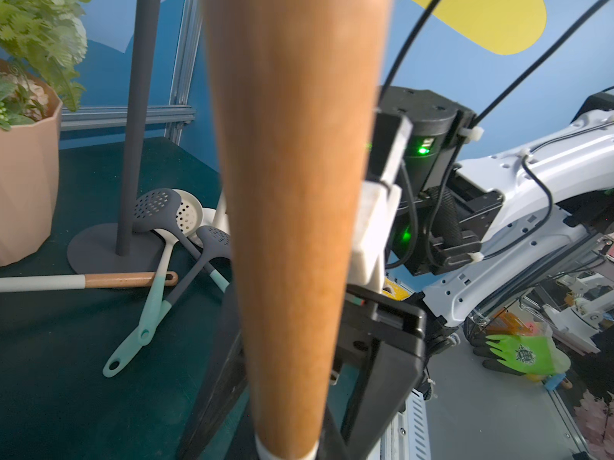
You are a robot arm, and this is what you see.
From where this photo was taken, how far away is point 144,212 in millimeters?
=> 411 mm
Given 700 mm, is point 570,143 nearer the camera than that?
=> Yes
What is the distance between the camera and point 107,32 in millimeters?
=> 483 mm
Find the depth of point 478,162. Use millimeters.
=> 280 mm
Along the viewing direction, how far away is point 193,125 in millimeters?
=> 745 mm
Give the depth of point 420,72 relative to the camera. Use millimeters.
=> 594 mm
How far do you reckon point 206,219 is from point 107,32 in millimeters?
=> 376 mm
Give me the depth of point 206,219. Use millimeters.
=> 527 mm
